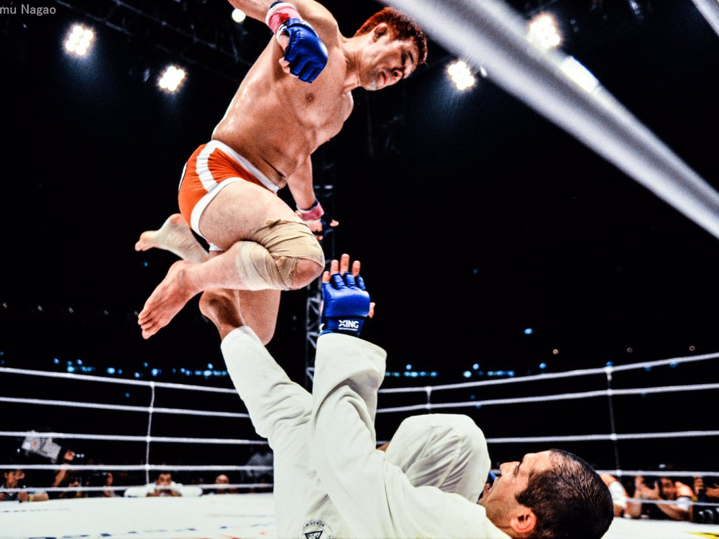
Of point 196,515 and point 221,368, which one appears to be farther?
point 221,368

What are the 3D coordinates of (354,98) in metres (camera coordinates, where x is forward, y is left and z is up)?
(6.43, 0.06, 2.04)

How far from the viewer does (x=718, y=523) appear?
8.78 ft

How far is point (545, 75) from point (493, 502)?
15.5 feet

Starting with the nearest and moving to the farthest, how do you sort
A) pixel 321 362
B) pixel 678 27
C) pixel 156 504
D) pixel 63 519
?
pixel 321 362 < pixel 63 519 < pixel 156 504 < pixel 678 27

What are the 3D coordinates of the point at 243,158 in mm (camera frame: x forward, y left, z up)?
(1554, 333, 318)

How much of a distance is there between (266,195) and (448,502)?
34.9 inches

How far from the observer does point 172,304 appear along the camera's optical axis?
4.82 feet

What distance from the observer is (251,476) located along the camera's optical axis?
5.96 metres

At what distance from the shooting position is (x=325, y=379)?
2.80 ft

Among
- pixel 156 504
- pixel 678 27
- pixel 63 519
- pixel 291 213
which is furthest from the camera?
pixel 678 27

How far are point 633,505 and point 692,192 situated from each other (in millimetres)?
3136

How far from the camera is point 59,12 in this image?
495cm

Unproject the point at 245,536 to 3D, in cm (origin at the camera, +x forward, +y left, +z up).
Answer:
(180, 38, -89)

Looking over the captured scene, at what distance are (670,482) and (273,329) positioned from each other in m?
3.19

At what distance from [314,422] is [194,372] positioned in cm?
565

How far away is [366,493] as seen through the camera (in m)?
0.78

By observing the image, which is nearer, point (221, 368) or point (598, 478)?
point (598, 478)

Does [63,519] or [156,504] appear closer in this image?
[63,519]

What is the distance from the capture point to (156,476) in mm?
5699

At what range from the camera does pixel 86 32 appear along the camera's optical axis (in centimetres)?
502

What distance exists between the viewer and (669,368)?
5.55 m

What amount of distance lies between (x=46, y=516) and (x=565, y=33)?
4.92 m
